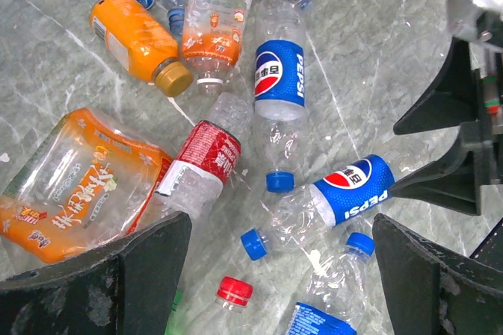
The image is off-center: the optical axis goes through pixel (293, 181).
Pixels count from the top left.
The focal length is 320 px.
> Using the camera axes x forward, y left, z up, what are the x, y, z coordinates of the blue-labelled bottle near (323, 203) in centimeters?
(32.6, -3.1, -2.2)
